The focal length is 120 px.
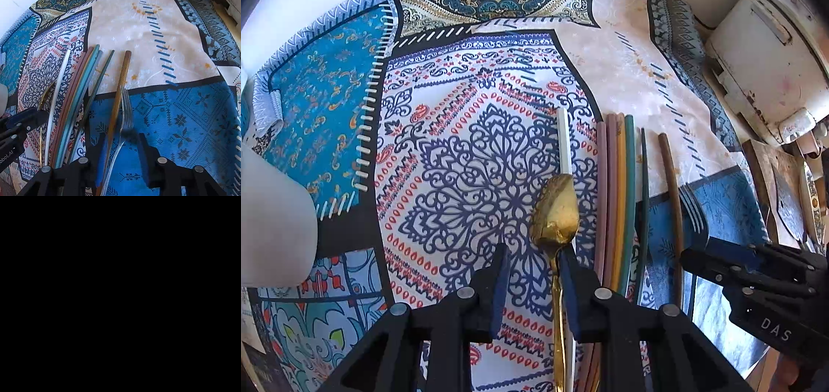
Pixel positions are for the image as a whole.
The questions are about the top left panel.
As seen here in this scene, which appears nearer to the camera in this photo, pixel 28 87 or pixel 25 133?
pixel 25 133

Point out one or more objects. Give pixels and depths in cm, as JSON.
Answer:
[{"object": "steel fork", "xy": [125, 113], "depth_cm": 12.9}, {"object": "ribbed brown wooden chopstick", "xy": [121, 87], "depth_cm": 13.9}]

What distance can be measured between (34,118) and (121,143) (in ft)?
0.361

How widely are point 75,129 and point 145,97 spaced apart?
9.3 cm

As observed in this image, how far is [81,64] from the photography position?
158 millimetres

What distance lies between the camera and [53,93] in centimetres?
16.5

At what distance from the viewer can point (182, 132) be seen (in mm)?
114

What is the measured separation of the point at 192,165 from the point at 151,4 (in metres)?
0.252

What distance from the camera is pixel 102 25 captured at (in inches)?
6.80

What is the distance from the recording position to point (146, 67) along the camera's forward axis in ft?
0.461

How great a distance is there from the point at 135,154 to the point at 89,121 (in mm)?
65

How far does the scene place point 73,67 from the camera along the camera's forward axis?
0.543 feet

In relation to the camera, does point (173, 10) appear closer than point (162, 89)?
No

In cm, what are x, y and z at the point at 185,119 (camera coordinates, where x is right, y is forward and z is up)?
(6.9, 11.7, -2.2)

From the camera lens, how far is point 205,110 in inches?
4.45

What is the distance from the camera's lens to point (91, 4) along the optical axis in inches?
7.78

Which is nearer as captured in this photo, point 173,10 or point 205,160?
point 205,160

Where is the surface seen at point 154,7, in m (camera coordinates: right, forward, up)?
(0.052, 0.149, 0.142)
